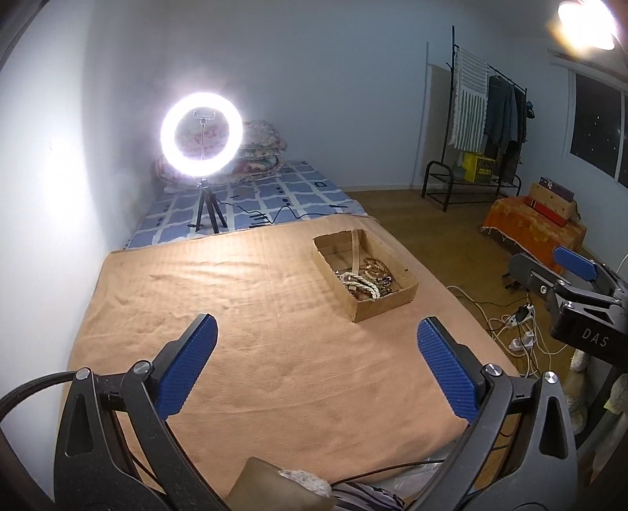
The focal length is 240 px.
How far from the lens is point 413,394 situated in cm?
34.2

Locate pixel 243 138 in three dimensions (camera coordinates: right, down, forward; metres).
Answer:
(-0.377, -0.581, 1.154)

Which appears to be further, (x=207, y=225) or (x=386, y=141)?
(x=386, y=141)

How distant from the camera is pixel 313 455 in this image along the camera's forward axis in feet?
0.849

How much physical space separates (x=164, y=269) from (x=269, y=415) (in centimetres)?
51.1

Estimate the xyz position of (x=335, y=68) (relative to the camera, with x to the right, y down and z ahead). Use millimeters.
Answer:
(159, -1380, 1498)

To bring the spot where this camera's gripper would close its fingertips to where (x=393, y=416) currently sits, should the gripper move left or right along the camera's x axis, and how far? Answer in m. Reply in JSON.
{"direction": "right", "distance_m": 0.128}

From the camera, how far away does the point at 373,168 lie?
2086mm

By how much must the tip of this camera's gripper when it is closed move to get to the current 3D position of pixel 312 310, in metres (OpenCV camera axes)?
(-0.005, 0.101, 0.383)

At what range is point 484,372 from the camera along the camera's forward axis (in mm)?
63

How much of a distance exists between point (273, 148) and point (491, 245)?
5.264 ft

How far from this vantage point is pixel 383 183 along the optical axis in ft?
7.218

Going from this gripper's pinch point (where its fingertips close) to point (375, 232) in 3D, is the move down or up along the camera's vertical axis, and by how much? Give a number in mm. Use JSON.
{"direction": "up", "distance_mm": 89}

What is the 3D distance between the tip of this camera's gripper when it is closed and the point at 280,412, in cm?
30.2

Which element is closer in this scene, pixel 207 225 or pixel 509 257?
pixel 207 225

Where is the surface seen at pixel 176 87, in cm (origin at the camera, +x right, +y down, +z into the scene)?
(-96.4, -111.3, 120.2)

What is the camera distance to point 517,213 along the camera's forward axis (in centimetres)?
122.9

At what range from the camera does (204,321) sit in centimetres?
9.9

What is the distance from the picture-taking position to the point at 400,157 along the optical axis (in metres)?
2.102

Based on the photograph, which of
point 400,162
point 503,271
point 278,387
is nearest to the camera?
point 278,387

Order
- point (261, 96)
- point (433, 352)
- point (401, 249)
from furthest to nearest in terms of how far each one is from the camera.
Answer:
point (261, 96) > point (401, 249) > point (433, 352)

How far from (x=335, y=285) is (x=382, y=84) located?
1.915 m

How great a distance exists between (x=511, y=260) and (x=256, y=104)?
1.802 meters

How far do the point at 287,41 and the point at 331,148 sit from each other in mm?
966

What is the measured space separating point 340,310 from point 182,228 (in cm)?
68.7

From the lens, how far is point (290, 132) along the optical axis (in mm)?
1693

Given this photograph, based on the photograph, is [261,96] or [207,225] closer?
[207,225]
